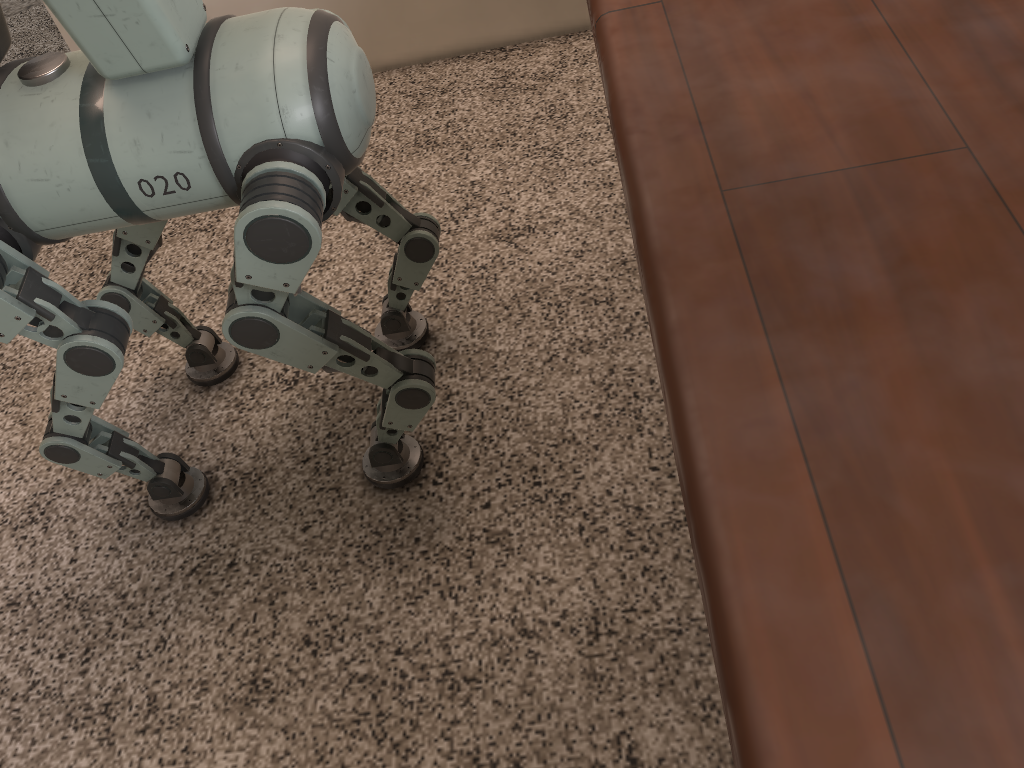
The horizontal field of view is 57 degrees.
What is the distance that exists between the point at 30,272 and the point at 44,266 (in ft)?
3.236

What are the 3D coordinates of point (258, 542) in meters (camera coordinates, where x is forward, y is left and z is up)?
(1.372, 0.370, -0.232)

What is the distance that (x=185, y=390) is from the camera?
5.338 feet

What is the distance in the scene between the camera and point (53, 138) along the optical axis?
1040 millimetres

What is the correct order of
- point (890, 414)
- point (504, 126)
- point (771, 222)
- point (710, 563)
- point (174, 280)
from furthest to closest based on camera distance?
point (504, 126), point (174, 280), point (771, 222), point (890, 414), point (710, 563)

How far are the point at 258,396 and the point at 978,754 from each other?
1.408m

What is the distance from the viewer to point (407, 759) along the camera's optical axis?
111.1cm

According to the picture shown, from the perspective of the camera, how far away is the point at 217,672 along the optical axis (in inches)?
48.81

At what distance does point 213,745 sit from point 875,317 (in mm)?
1034

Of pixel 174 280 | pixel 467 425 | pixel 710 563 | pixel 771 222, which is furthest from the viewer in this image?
pixel 174 280

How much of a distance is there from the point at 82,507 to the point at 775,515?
1.372 metres

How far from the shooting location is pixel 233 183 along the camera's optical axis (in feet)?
3.452

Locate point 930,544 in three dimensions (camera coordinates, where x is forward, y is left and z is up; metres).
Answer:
(0.351, -0.156, -0.060)

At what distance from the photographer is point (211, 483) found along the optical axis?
146.9 centimetres

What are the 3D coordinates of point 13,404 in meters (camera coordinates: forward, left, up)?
(1.692, 0.898, -0.037)

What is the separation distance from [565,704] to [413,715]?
0.187 m

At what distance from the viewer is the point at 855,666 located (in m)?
0.326

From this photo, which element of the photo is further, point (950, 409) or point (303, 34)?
point (303, 34)

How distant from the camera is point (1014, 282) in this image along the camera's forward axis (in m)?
0.429

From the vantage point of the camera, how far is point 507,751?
1.094m

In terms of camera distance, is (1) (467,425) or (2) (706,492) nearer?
(2) (706,492)

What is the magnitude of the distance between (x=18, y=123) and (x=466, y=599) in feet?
2.560

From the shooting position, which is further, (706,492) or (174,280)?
(174,280)
